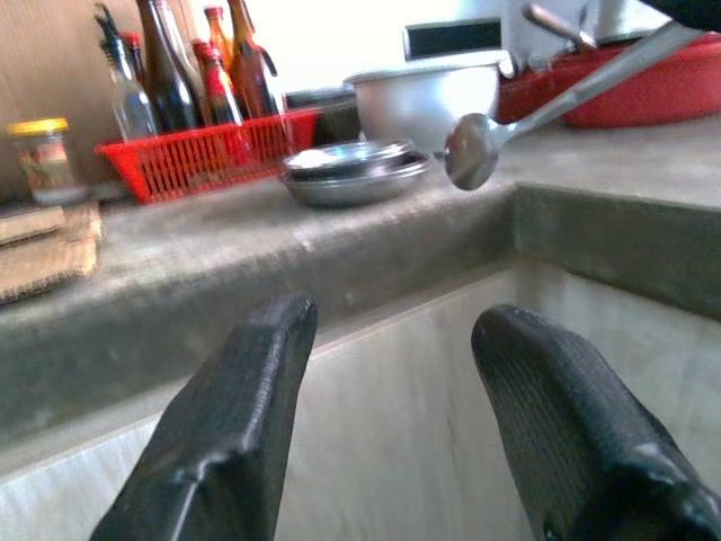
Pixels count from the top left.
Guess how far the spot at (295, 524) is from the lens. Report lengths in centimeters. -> 42.9 centimeters
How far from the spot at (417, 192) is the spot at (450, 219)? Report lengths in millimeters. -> 56 millimeters
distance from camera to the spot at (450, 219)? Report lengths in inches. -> 16.4 inches
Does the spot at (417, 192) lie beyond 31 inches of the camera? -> nope
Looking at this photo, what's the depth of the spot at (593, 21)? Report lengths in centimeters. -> 64.4 centimeters
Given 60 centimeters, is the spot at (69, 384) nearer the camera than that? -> yep
